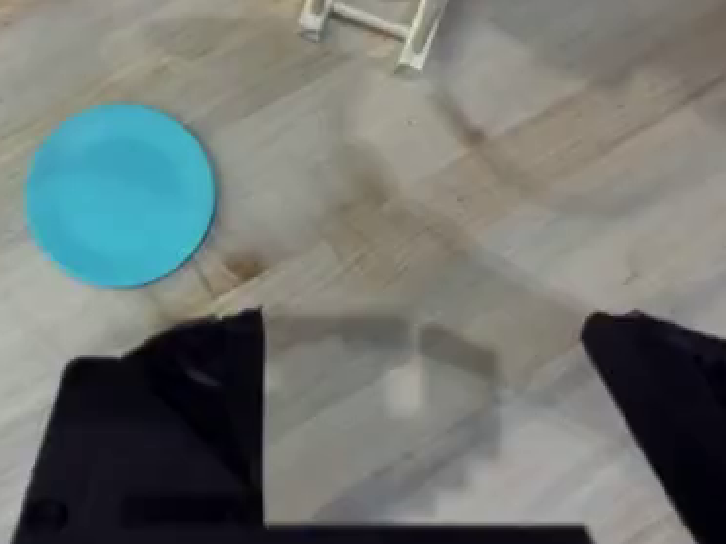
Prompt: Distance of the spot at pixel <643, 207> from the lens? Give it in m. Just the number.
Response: 0.481

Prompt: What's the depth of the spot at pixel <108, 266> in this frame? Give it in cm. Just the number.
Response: 41.2

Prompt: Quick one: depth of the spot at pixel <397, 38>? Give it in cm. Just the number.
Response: 47.1

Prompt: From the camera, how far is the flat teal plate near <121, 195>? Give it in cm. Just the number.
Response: 42.1

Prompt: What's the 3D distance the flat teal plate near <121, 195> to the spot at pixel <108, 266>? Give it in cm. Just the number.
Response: 4.5

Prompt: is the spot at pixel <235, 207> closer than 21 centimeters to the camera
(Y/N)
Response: N

